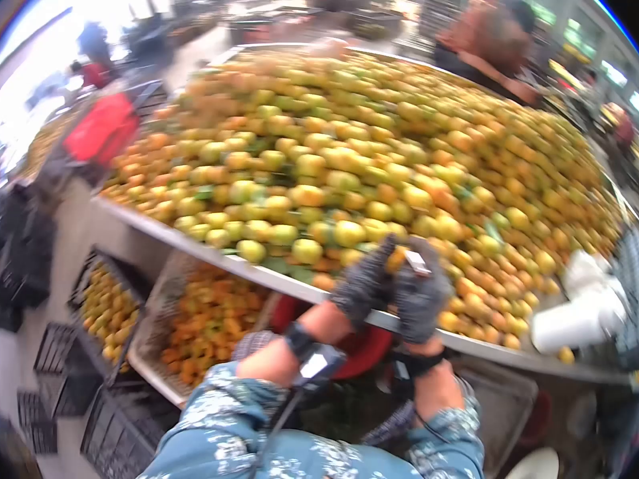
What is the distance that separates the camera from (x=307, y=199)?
0.455m

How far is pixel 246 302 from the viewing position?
0.679 meters

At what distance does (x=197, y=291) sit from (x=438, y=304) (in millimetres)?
663

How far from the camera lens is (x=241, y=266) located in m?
0.441

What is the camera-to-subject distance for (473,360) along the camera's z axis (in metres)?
0.479

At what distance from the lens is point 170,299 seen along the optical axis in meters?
0.642

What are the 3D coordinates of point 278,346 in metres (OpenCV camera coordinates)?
(-0.055, 0.142, 0.302)

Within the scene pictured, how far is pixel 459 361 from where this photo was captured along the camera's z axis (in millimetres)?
494

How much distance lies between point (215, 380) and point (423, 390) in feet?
0.974

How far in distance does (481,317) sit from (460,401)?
19.3 cm

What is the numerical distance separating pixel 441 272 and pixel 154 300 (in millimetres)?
731

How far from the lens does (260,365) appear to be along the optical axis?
11.19 inches

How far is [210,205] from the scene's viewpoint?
1.636 feet

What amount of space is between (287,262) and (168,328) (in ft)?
1.892

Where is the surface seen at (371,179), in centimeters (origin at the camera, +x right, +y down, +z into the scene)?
(10.3, -12.2, 47.8)

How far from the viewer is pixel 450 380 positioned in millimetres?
274

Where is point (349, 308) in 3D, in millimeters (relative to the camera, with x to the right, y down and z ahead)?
(37, 84, 291)
